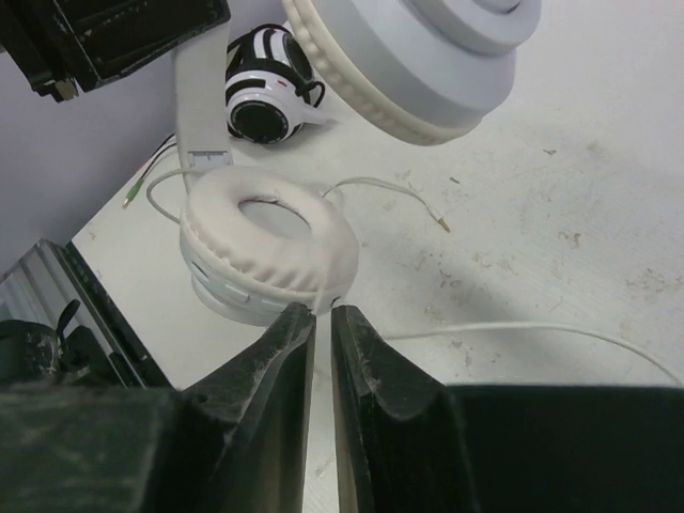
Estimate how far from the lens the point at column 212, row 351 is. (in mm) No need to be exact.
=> 477 millimeters from the camera.
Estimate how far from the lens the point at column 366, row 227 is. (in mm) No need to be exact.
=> 481 millimeters from the camera.
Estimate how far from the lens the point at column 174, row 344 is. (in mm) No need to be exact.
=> 496 millimeters from the camera.
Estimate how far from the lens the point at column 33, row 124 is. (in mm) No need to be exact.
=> 562 millimeters from the camera.
